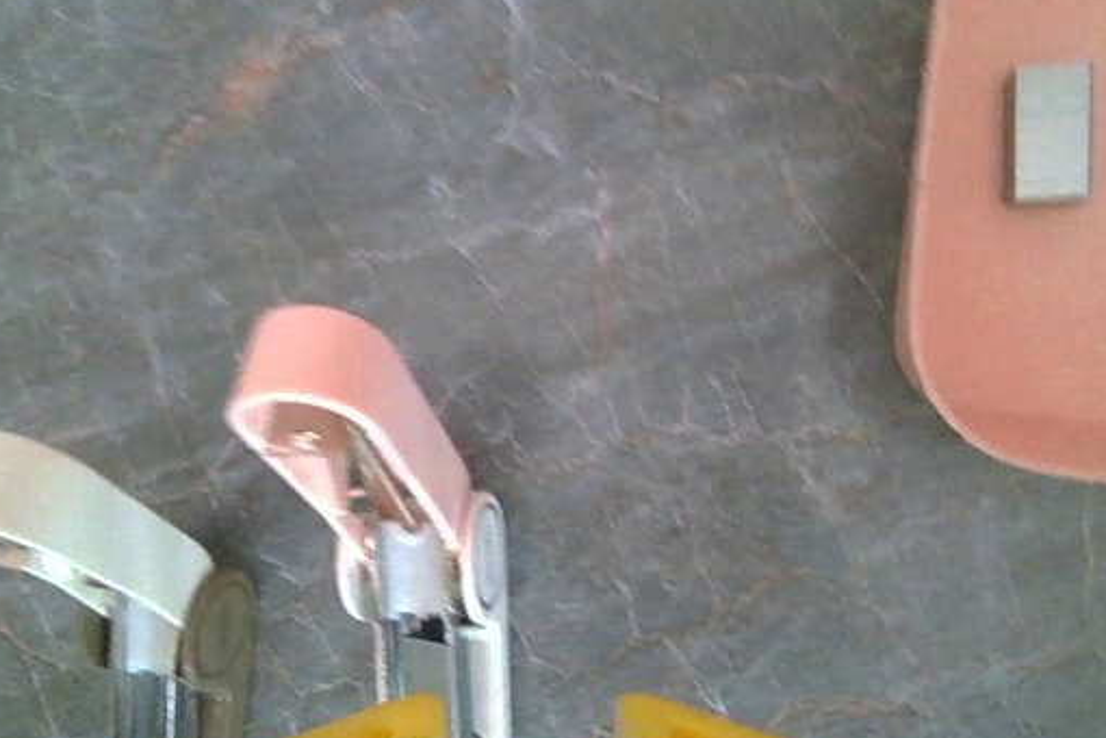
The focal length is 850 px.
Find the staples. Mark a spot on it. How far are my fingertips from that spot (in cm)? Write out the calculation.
Where the fingertips would meet: pixel (532, 735), depth ≈ 9.3 cm
Staples: pixel (1050, 131), depth ≈ 15.0 cm
Forward = object depth - fingertip depth = 15.0 - 9.3 = 5.7 cm
Right of the fingertips ≈ 9.3 cm
Down from the fingertips ≈ -8.6 cm
Distance = sqrt(forward^2 + right^2 + down^2) = sqrt(5.7^2 + 9.3^2 + (-8.6)^2) = 13.9 cm
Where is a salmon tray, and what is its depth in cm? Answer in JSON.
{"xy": [1063, 313], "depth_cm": 15.5}
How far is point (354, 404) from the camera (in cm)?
11.6
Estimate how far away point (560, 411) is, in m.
0.18
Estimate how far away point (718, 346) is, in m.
0.17
